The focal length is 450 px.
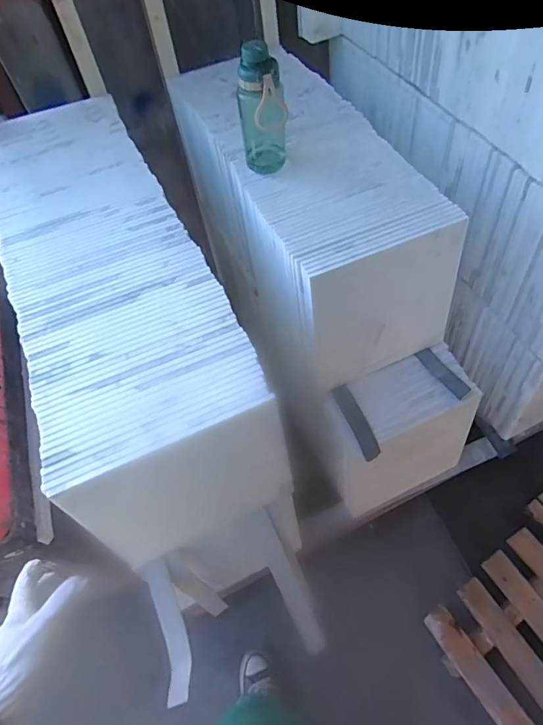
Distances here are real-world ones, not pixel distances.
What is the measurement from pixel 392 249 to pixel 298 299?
0.576 ft

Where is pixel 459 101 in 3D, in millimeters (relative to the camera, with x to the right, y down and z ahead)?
(358, -498, 855)

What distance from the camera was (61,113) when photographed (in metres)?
1.022

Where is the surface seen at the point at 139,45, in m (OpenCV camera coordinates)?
(-0.333, -0.801, 1.132)

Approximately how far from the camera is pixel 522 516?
3.726 ft

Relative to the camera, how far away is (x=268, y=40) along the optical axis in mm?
1074

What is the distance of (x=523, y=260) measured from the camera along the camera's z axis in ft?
2.862

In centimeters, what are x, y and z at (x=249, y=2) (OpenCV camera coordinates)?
(-5.6, -91.9, 114.3)

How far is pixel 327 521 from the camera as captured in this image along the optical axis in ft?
3.546

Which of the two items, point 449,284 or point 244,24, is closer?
point 449,284

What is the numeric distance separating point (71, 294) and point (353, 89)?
886 mm

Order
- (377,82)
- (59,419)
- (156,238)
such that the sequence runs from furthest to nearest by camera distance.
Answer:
(377,82) > (156,238) > (59,419)

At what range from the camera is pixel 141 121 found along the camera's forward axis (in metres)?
1.289

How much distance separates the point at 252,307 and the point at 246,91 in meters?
0.554

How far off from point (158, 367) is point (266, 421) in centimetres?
22.3

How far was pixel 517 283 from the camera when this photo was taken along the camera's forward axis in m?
0.911

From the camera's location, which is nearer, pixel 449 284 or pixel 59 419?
pixel 59 419

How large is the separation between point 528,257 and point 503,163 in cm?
18.1

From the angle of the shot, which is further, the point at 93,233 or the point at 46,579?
the point at 93,233

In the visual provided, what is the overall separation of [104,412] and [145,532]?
292 mm

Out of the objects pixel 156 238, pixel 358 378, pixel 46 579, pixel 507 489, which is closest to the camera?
pixel 46 579

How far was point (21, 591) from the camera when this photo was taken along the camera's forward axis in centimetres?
48.9

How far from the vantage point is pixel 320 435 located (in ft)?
3.169
